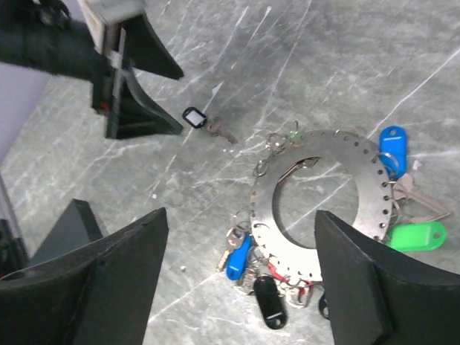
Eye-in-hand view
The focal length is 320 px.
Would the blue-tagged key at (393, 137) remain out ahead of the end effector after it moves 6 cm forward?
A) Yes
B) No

A)

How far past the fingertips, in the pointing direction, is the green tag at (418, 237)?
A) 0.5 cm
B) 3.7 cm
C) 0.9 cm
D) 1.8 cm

B)

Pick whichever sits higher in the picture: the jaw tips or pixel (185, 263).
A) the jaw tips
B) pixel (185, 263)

A)

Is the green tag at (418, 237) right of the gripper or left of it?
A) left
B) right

B)

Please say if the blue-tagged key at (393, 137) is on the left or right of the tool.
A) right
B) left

A)

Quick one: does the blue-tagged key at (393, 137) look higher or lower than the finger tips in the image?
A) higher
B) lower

A)

